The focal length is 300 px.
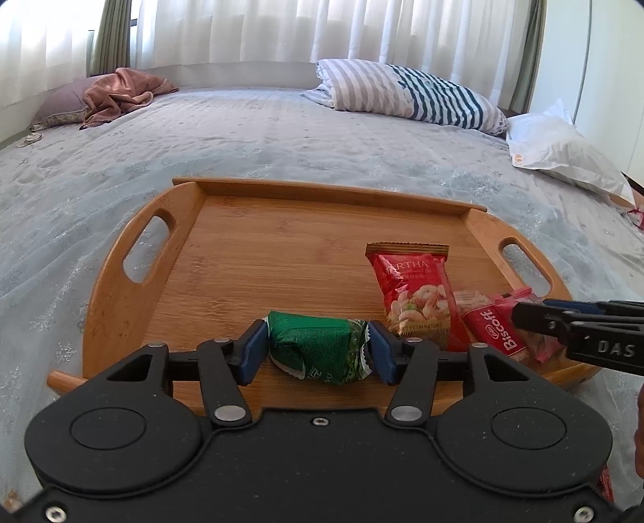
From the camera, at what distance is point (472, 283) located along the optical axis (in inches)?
9.43

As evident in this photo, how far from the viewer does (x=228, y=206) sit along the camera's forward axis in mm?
288

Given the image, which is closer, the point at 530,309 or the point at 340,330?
the point at 340,330

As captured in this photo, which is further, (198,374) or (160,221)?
(160,221)

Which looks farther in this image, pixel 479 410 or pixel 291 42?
pixel 291 42

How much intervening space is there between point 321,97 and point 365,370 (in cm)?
110.7

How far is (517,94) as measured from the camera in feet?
4.450

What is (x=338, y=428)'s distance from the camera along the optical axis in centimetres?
5.6

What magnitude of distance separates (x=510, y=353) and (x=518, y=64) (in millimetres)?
1965

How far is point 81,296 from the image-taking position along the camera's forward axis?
0.166 meters

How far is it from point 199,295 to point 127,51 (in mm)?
1591

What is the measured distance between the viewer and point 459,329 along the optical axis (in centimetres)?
15.9

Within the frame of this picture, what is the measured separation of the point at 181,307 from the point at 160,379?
119 mm

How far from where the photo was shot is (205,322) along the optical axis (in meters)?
0.175

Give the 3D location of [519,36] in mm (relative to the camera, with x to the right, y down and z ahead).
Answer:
(1206, -1316, 1143)

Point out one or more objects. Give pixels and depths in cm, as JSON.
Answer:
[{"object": "green pack", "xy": [320, 350], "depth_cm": 13.8}]

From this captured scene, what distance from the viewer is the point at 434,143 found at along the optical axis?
29.26 inches

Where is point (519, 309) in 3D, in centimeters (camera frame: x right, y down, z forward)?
(13.6, 3.8, 17.0)
